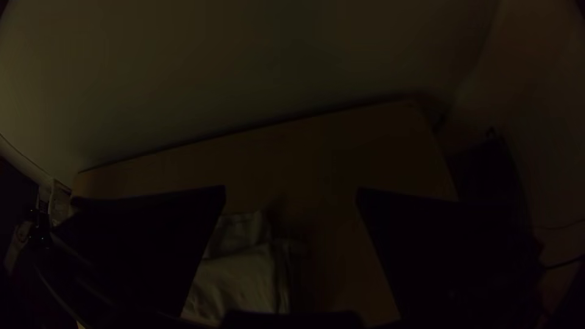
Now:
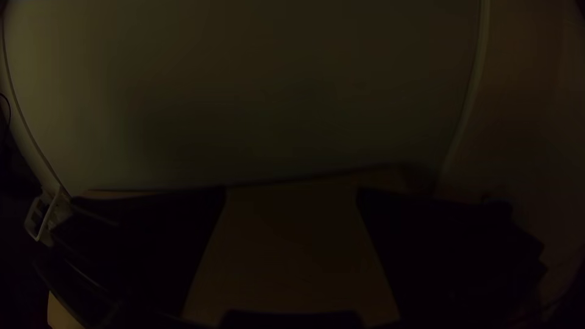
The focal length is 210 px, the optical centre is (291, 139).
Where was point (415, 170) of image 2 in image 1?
[431, 99]
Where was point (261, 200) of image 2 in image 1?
[257, 146]
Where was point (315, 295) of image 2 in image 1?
[336, 265]
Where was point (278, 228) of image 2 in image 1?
[283, 183]
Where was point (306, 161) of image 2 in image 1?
[308, 92]
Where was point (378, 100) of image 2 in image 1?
[397, 16]
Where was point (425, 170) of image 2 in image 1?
[440, 100]
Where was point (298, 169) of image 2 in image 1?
[298, 102]
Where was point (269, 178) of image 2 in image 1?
[263, 116]
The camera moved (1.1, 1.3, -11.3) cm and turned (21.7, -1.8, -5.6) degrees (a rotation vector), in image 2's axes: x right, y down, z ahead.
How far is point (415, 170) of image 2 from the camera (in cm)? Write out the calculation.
Same point in image 1: (431, 99)
Lens distortion: too large to triangulate
Estimated depth ≈ 61.2 cm
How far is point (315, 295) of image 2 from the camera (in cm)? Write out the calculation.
Same point in image 1: (336, 265)
Lens distortion: too large to triangulate
Estimated depth ≈ 29.9 cm
